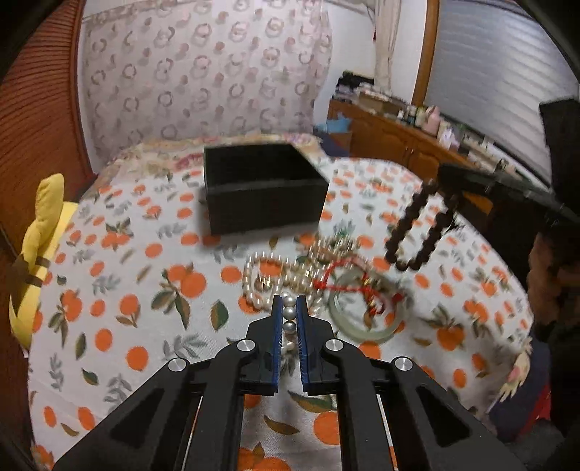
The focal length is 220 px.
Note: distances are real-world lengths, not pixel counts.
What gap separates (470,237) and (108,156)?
97.54 inches

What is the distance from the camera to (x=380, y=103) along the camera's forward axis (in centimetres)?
141.9

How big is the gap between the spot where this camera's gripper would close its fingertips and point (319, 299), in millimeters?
67

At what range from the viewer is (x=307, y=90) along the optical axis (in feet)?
5.83

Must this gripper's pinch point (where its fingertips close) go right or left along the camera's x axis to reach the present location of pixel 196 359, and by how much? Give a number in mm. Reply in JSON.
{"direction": "left", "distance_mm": 68}

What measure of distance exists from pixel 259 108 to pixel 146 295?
2.12 m

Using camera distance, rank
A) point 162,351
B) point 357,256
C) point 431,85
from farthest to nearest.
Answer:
1. point 431,85
2. point 357,256
3. point 162,351

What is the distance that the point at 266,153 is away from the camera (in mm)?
304

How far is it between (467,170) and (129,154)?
4.587 feet

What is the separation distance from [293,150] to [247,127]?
6.341 ft

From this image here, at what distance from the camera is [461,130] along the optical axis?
110.9 cm

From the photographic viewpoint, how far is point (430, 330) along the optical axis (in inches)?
6.85

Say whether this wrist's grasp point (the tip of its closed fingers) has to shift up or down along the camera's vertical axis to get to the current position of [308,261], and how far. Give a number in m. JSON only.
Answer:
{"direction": "up", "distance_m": 0.020}

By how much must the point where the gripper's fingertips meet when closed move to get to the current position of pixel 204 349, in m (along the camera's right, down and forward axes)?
(-0.063, 0.042, 0.014)

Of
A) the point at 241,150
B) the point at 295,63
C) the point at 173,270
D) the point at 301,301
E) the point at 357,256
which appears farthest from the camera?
the point at 295,63

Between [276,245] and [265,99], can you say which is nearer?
[276,245]

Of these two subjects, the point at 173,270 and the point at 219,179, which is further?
the point at 219,179

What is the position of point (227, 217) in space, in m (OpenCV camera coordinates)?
(-0.063, -0.030, 0.217)

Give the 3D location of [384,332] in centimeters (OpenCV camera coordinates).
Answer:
(8.0, 7.3, 16.7)

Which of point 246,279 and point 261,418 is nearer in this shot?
point 261,418

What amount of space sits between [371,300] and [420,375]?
0.14 m

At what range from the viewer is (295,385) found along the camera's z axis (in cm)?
13.5

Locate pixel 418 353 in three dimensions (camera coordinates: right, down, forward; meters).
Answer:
(0.114, 0.094, 0.157)

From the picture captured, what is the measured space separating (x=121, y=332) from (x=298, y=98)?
7.457 ft

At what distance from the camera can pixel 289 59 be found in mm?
1509

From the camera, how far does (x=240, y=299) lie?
0.18 meters

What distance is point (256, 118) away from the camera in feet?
6.12
